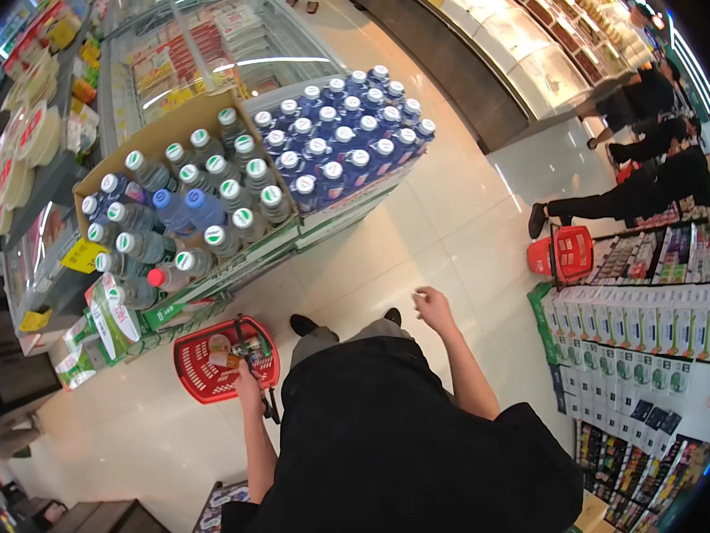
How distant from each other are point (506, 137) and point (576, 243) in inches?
35.06

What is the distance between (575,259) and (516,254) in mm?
510

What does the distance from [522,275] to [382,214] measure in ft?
3.43

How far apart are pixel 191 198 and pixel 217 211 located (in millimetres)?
110

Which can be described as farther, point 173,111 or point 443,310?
point 443,310

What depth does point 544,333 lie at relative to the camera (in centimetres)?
154.2

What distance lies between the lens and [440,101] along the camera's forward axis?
5.261 ft

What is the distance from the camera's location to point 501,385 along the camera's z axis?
5.163 ft

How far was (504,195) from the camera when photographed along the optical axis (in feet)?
5.32

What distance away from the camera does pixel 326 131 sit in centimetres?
54.9

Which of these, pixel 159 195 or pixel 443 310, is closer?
pixel 159 195

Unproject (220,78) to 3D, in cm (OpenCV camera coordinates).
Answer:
(-52.6, -77.0, 81.1)

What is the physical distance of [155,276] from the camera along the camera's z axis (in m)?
0.39

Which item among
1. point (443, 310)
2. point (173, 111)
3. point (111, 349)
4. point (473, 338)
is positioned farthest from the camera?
point (473, 338)

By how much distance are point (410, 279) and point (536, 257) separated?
0.89m

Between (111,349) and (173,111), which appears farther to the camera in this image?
(111,349)

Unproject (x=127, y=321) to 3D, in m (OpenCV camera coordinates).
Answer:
(-0.725, 0.175, 0.636)

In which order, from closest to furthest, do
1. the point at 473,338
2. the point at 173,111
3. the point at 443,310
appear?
the point at 173,111 < the point at 443,310 < the point at 473,338

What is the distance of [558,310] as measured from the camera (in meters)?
1.34

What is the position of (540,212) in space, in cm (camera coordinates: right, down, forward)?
(132.3, -38.1, 158.2)

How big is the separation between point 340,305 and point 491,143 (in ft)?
4.53

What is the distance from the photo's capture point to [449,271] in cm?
151.6

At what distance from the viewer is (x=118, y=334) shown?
0.63 m
